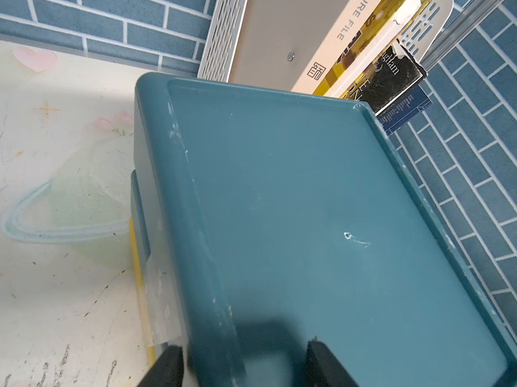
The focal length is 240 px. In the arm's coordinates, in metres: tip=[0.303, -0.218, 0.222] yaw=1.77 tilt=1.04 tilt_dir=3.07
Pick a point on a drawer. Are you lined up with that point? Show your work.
Drawer: at (318, 221)
Going straight down, the gripper lands at: (244, 346)
Error right in the picture ≈ 0.036 m
Error up in the picture ≈ 0.054 m
Picture right, in the arm's axes = (cos(yaw), sin(yaw)) = (cos(1.77), sin(1.77)) = (-0.198, 0.980)
Picture up, in the arm's axes = (-sin(yaw), cos(yaw)) = (-0.980, -0.198)
Move = error right × picture right + error up × picture up = 0.036 × (-0.198, 0.980) + 0.054 × (-0.980, -0.198) = (-0.060, 0.025) m
New position = tip + move = (0.303, -0.218) + (-0.060, 0.025) = (0.243, -0.193) m
Length of the move = √((-0.060)² + 0.025²) = 0.065 m
Lined up (within 0.02 m)? 0.065 ≥ 0.02, so no
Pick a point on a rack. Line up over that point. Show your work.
Rack: at (220, 26)
Going straight down, the gripper lands at: (244, 346)
Error right in the picture ≈ 0.005 m, after correcting for the viewing angle (in raw pixels, the point is left of the landing spot)
Error up in the picture ≈ 0.417 m
Picture right, in the arm's axes = (cos(yaw), sin(yaw)) = (cos(1.77), sin(1.77)) = (-0.198, 0.980)
Picture up, in the arm's axes = (-sin(yaw), cos(yaw)) = (-0.980, -0.198)
Move = error right × picture right + error up × picture up = 0.005 × (-0.198, 0.980) + 0.417 × (-0.980, -0.198) = (-0.410, -0.078) m
New position = tip + move = (0.303, -0.218) + (-0.410, -0.078) = (-0.107, -0.296) m
Length of the move = √((-0.410)² + (-0.078)²) = 0.417 m
Already lined up (within 0.02 m)? 0.417 ≥ 0.02, so no
